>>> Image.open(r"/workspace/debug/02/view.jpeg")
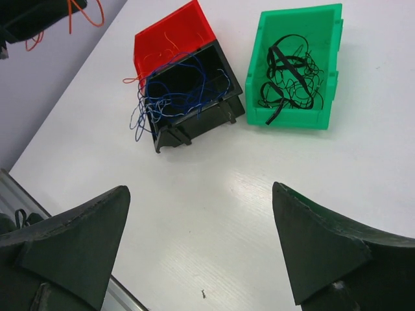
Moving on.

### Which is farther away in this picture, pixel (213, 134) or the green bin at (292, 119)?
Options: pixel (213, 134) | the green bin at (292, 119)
pixel (213, 134)

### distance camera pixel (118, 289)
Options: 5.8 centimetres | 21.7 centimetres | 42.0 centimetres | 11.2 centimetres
42.0 centimetres

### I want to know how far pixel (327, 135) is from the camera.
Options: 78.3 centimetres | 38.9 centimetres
38.9 centimetres

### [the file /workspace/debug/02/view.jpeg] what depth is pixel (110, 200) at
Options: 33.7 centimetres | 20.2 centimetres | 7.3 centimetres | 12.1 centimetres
12.1 centimetres

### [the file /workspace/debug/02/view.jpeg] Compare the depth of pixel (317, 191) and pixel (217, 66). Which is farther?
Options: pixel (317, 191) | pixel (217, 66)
pixel (217, 66)

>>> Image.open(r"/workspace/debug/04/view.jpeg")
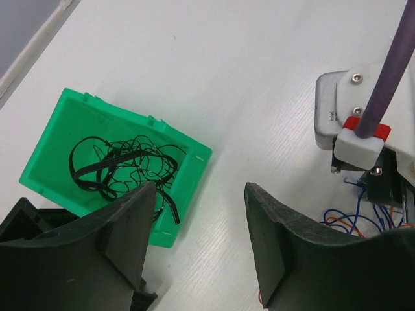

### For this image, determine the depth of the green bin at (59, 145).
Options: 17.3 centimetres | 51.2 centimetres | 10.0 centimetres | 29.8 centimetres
29.8 centimetres

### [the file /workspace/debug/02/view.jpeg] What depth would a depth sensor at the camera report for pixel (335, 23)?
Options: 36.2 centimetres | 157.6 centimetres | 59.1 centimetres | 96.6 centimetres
36.2 centimetres

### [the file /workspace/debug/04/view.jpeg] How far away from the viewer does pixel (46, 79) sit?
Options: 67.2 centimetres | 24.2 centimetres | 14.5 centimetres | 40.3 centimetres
40.3 centimetres

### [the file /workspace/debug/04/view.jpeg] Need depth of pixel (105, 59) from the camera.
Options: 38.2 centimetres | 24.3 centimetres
38.2 centimetres

